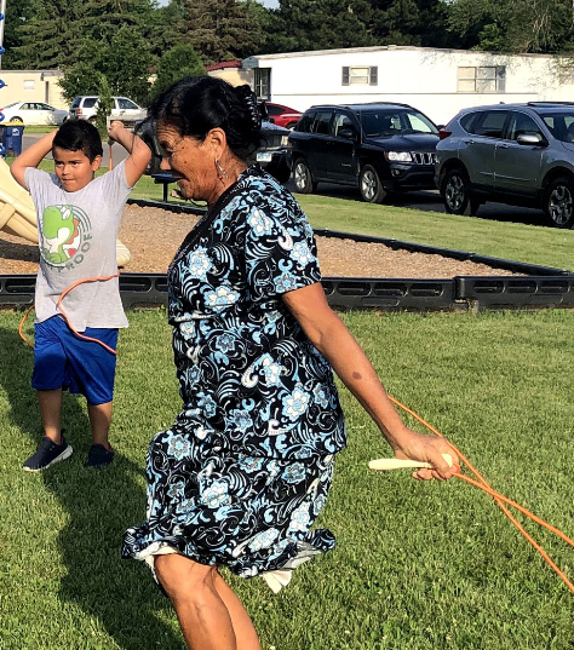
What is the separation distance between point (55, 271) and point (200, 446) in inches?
112

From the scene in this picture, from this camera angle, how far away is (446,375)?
24.9 ft

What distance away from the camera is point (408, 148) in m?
21.5

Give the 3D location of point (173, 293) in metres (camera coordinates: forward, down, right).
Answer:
(3.03, -0.08, -0.29)

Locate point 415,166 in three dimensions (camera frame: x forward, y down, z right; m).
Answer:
(21.19, -2.87, 2.34)

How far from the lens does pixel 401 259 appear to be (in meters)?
12.3

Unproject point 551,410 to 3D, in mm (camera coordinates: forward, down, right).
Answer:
(6784, 500, 1538)

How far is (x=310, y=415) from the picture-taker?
2.99m

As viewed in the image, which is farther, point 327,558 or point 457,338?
point 457,338

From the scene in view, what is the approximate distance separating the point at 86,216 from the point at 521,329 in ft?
15.1

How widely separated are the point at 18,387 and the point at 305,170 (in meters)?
16.8

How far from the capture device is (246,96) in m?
3.13

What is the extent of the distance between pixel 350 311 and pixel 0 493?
16.0 feet

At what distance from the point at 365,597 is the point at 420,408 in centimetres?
263

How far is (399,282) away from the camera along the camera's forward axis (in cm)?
977

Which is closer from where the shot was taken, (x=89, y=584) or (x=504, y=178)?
(x=89, y=584)

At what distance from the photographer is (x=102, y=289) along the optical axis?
18.6ft

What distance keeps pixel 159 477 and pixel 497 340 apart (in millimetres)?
6077

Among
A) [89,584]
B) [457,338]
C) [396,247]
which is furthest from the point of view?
[396,247]

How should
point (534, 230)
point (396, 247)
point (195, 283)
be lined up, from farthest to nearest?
point (534, 230) → point (396, 247) → point (195, 283)

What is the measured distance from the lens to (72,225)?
5570 millimetres

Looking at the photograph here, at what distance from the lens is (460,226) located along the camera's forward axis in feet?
55.3

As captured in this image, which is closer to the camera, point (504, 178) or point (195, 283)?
point (195, 283)
